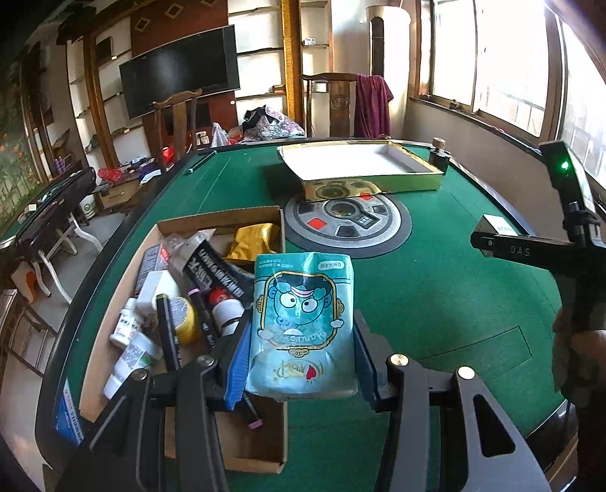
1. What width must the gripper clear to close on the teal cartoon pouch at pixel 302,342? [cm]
4.6cm
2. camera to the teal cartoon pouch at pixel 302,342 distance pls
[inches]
3.8in
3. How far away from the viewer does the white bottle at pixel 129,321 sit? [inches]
7.4in
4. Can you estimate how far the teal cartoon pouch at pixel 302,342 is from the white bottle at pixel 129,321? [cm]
20.7cm
